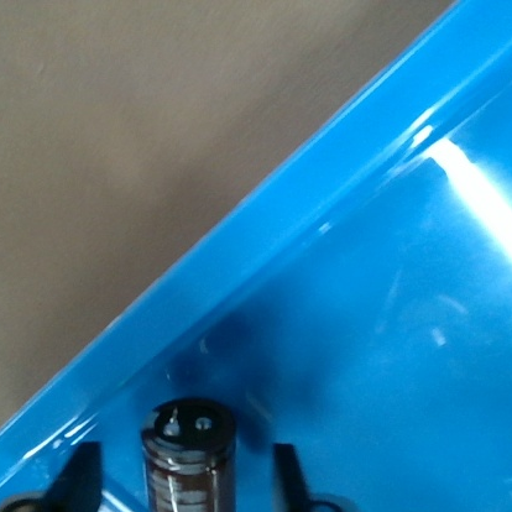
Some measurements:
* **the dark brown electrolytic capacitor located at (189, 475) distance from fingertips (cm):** 3.9
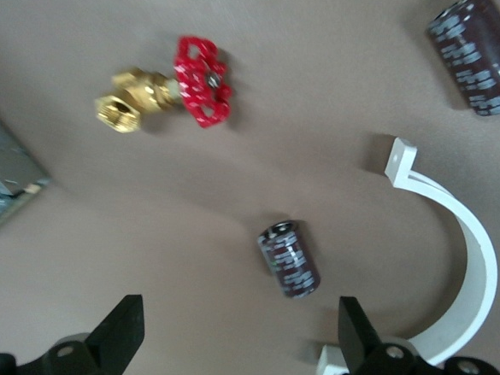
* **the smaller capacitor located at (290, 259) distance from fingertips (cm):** 6.7
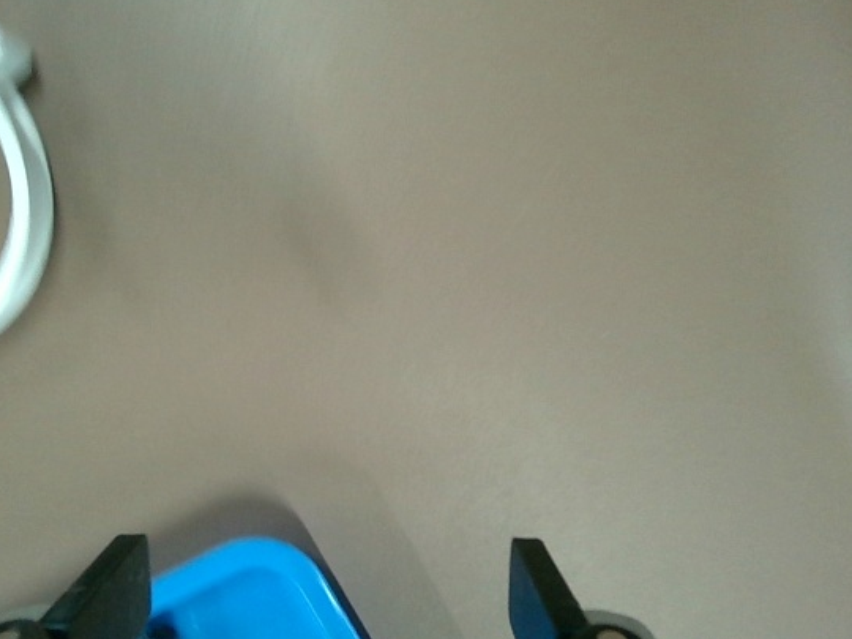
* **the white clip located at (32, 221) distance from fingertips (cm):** 22.3
